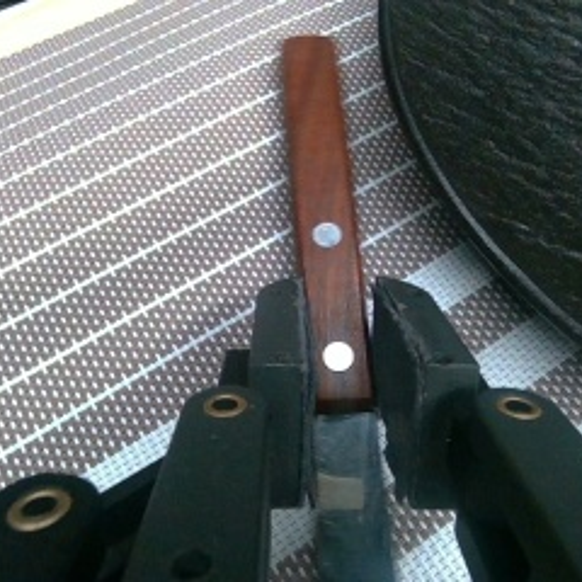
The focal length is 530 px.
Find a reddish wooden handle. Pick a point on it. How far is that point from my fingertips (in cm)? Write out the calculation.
Where the fingertips would meet: pixel (338, 326), depth: about 11.4 cm
Reddish wooden handle: pixel (316, 132), depth: about 10.4 cm
Forward = object depth - fingertip depth = 10.4 - 11.4 = -1.0 cm
Right of the fingertips: about -0.5 cm
Down from the fingertips: about -3.9 cm
Total distance = sqrt(forward^2 + right^2 + down^2) = sqrt((-1.0)^2 + (-0.5)^2 + (-3.9)^2) = 4.1 cm
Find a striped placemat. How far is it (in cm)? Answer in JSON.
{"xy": [69, 243], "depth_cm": 12.4}
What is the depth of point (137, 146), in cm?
13.5
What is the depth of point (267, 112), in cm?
13.9
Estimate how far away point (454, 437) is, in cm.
7.2
